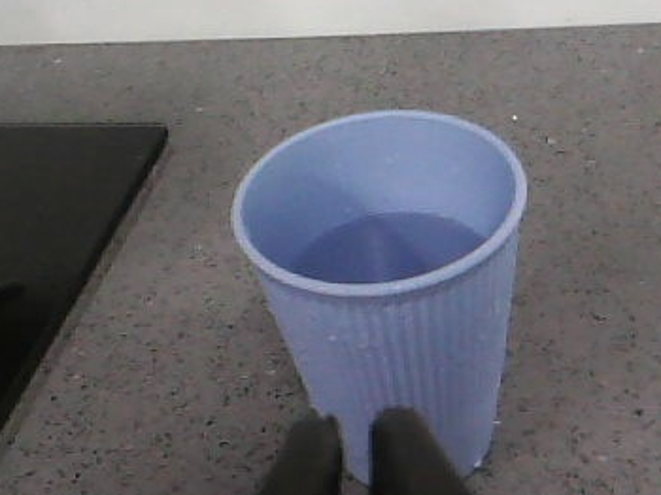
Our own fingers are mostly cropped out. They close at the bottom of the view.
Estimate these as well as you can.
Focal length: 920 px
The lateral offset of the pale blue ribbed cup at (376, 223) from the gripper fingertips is 8 millimetres right.
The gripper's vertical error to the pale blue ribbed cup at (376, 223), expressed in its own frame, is 34 millimetres down.
